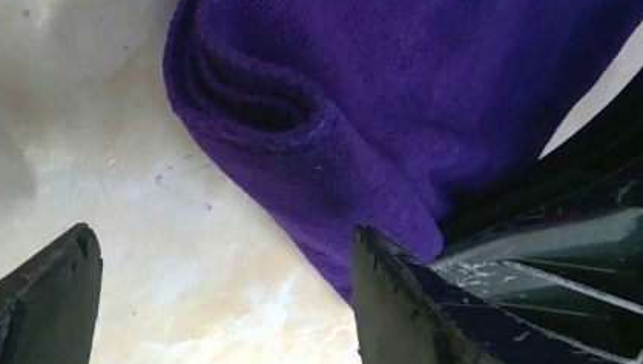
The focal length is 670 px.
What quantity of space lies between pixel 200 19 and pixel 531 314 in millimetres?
153

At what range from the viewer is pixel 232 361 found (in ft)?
0.747

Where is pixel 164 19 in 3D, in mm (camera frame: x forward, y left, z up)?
(157, 38, 40)

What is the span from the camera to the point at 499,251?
0.221 meters

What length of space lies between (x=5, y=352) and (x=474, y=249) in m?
0.167

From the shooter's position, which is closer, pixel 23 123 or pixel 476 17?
pixel 23 123

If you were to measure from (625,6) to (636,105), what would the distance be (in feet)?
0.199

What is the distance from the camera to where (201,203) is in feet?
0.621

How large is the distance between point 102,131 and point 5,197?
0.028 metres

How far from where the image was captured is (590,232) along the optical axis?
211mm

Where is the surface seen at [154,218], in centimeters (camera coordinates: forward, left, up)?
(18.0, 4.7, -1.0)

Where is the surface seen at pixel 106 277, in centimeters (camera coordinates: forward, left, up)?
(17.7, 5.9, -2.6)

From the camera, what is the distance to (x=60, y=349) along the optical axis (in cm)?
10.8

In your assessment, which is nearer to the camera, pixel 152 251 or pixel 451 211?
pixel 152 251

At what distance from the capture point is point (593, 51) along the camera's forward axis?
0.840 feet

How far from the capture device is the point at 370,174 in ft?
0.627

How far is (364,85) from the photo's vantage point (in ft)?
0.647

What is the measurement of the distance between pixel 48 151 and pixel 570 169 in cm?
16.0

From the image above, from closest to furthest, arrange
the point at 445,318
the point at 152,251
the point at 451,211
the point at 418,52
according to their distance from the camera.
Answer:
the point at 445,318, the point at 152,251, the point at 418,52, the point at 451,211

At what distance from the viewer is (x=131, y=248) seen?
179 mm

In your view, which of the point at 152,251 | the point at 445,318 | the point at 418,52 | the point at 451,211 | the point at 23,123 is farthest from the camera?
the point at 451,211

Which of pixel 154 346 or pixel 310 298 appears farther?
pixel 310 298

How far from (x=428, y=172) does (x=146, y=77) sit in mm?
102
